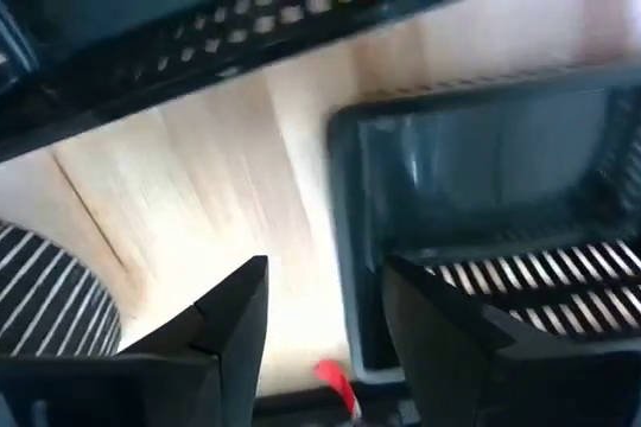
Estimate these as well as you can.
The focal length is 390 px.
Operator: From the jaws, how far left or right is the striped pot at (2, 310) (millimetres)? Answer in JSON. Use signs: + is right.
Robot: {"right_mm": -124}
Operator: If I want the jaws centered on the striped pot at (2, 310) vertically in the wrist view, how far up or down do I go (millimetres)? Answer in JSON. Positive means up.
Robot: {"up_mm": -32}
Operator: In the approach direction, what's the distance between the fingertips and the striped pot at (2, 310) (millimetres)? Answer in JSON.
Robot: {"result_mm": 29}
